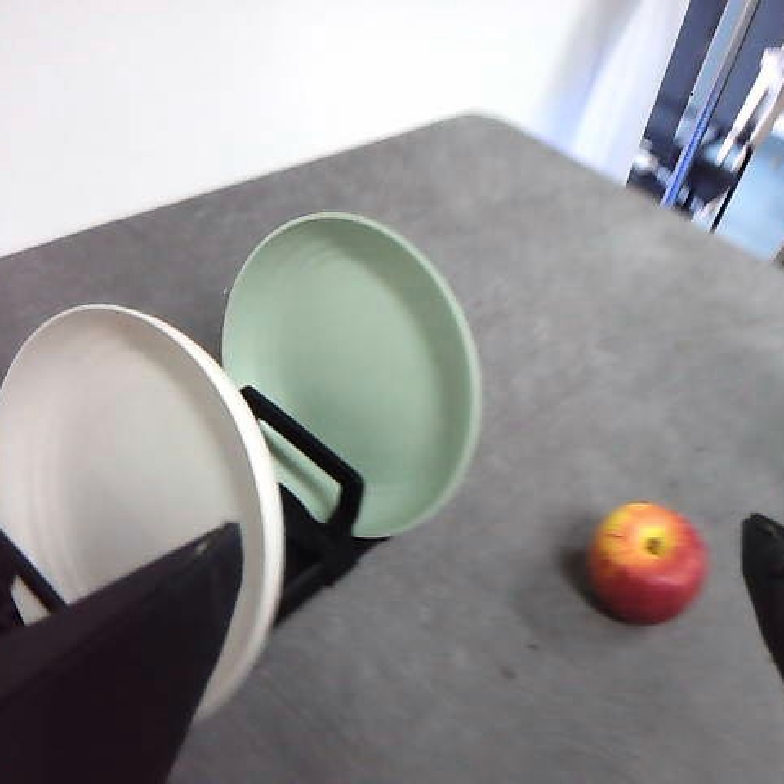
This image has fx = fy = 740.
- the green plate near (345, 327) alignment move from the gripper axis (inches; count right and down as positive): -3.8, 2.2
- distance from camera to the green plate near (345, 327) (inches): 18.7
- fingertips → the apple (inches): 14.1
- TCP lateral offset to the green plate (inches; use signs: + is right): -3.8
